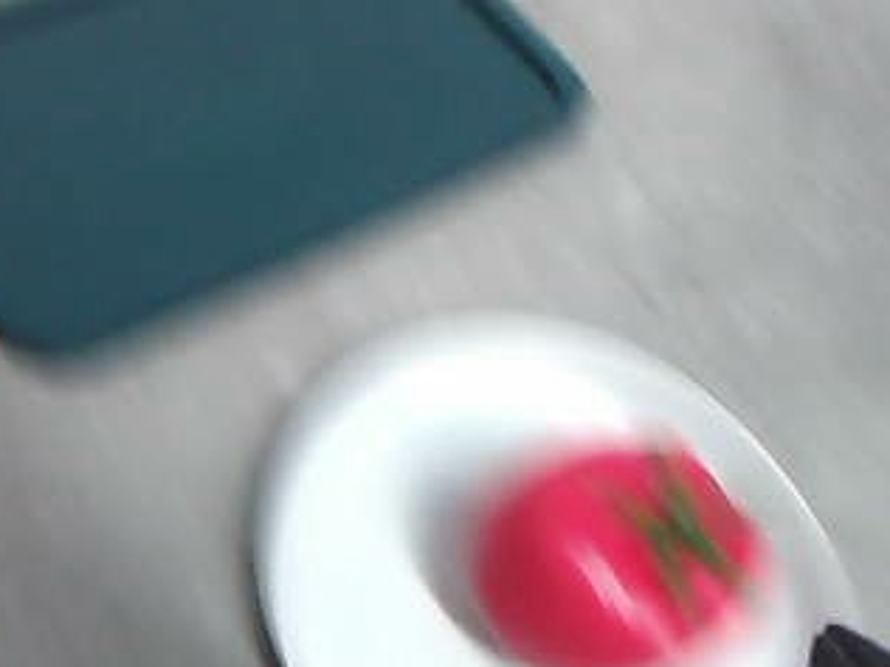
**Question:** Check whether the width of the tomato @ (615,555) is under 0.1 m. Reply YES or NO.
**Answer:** YES

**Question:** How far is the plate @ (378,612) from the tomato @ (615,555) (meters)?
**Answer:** 0.077 m

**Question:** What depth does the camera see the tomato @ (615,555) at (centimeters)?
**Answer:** 35.5 cm

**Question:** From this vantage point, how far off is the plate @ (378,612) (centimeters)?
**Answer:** 39.1 cm

